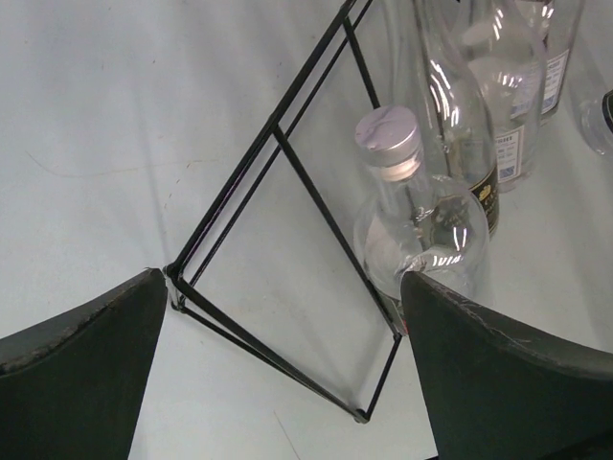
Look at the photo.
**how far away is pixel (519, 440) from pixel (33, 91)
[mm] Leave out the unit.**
434

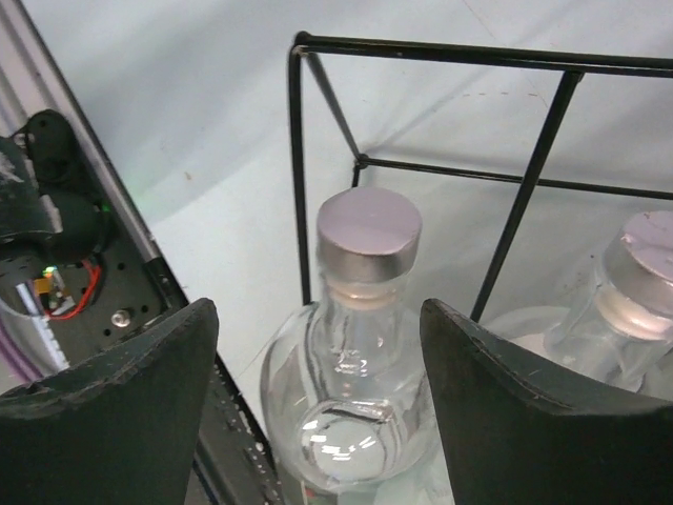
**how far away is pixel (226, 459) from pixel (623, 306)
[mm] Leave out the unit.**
319

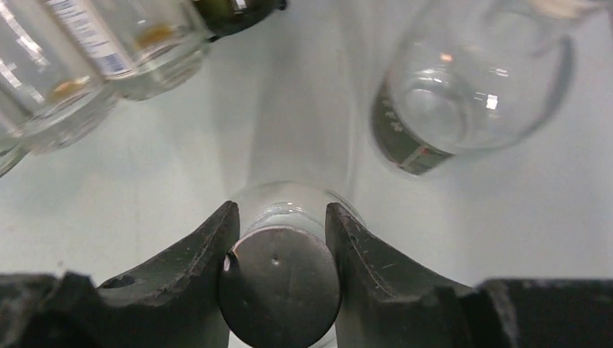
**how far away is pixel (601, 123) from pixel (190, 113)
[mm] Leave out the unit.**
362

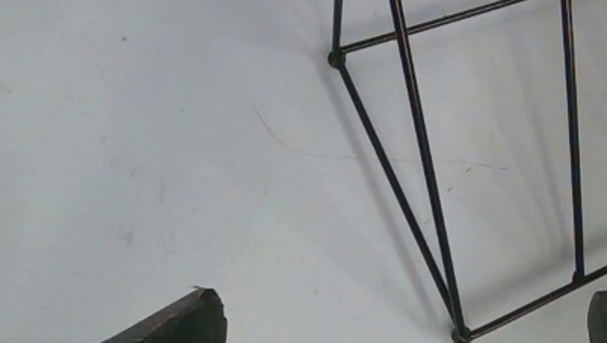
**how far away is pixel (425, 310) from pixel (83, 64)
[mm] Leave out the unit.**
256

